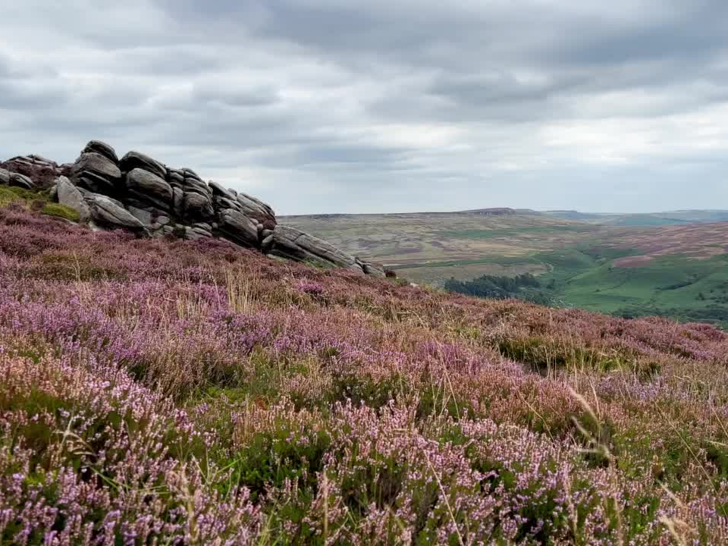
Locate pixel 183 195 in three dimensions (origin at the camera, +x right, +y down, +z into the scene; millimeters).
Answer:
(-10755, -4606, 29521)

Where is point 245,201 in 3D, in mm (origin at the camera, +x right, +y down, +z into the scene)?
(-8177, -4909, 34387)

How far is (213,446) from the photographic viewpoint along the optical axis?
2848 mm

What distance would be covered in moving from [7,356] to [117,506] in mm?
1547

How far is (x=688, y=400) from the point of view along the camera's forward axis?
6.10 meters

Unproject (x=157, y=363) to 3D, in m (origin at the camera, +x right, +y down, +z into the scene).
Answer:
(-1.75, 0.77, 4.20)

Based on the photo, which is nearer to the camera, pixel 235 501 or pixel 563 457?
pixel 235 501

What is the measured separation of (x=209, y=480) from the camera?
222 centimetres

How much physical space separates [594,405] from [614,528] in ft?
8.34

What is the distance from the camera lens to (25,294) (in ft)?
19.0

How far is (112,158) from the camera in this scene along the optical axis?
101ft

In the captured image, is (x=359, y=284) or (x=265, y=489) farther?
(x=359, y=284)

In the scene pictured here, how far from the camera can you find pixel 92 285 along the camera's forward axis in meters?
8.19

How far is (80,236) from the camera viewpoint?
635 inches

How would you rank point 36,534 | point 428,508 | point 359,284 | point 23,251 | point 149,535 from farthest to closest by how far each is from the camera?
point 359,284, point 23,251, point 428,508, point 149,535, point 36,534

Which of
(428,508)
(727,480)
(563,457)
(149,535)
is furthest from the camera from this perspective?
(727,480)

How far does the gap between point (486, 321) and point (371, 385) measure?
28.9 ft

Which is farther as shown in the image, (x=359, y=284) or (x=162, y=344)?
(x=359, y=284)

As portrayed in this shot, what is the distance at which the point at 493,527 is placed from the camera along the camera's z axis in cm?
242

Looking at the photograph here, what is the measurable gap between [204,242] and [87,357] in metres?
17.6

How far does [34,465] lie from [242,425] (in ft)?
4.12

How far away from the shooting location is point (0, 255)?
10309mm

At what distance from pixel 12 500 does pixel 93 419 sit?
77 centimetres
